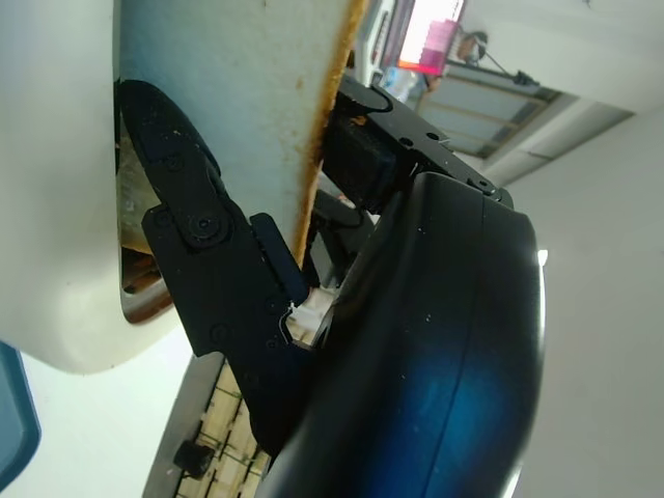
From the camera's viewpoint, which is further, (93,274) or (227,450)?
(227,450)

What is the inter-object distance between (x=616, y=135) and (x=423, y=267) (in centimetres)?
421.4

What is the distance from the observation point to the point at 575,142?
137.39 inches

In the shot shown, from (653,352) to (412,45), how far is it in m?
2.505

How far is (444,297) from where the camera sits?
0.060 m

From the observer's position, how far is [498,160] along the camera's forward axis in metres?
4.336

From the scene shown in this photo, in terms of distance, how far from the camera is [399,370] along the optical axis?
0.176 ft

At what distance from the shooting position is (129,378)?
39.4cm

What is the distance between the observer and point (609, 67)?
2.469 metres

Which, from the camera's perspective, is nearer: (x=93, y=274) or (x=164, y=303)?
(x=93, y=274)

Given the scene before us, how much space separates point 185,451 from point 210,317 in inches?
150.25

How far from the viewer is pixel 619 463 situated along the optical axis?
1.928 m

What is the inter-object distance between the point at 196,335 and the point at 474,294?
0.060 m

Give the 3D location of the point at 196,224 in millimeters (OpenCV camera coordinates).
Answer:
(-30, -5, 75)

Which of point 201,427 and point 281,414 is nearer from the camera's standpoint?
point 281,414

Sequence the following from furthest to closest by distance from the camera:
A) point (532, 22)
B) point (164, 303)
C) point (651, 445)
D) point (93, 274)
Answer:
point (532, 22), point (651, 445), point (164, 303), point (93, 274)

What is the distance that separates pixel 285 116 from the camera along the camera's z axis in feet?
0.309

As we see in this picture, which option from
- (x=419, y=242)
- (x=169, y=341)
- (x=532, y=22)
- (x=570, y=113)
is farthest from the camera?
(x=570, y=113)

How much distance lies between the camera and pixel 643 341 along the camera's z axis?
2083 millimetres

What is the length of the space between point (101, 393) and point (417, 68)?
1.514m

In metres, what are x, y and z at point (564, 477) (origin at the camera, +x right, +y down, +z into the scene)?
(1.829, 1.752, 2.255)

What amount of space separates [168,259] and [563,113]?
4.273 meters

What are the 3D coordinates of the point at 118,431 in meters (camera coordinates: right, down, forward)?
(-0.269, 0.250, 0.410)
